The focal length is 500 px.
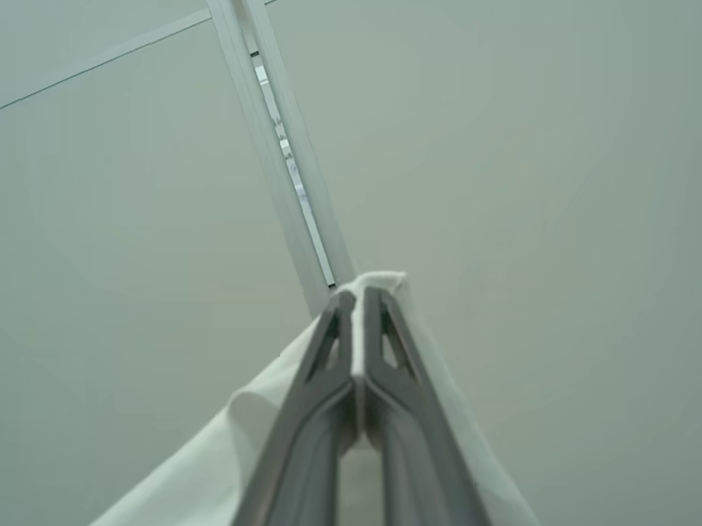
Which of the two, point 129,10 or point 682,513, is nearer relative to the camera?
point 682,513

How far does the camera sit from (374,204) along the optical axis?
75.2 centimetres

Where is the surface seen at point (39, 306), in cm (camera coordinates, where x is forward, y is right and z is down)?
(77.5, -48.7, 6.8)

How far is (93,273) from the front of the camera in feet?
2.519

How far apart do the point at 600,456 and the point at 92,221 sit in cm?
81.4

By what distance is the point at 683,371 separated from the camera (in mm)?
677

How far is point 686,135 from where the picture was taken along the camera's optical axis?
697 mm

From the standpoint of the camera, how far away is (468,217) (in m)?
0.734

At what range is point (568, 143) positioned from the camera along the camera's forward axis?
2.362ft

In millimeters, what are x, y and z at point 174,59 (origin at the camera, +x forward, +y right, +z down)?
(765, -268, -312)

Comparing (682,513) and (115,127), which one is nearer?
(682,513)

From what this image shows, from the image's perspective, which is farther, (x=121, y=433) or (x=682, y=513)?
(x=121, y=433)

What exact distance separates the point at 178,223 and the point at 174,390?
0.252 m

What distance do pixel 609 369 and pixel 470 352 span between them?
0.615 ft

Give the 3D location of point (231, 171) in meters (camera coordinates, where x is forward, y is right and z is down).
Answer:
(0.749, -0.177, -0.136)

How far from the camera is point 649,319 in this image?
27.07 inches

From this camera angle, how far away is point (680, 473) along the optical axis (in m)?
0.669

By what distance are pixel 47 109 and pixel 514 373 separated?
32.26 inches

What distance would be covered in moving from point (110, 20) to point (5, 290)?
454 millimetres

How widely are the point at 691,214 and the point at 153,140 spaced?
2.559 ft

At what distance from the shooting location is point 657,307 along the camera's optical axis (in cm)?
68.7
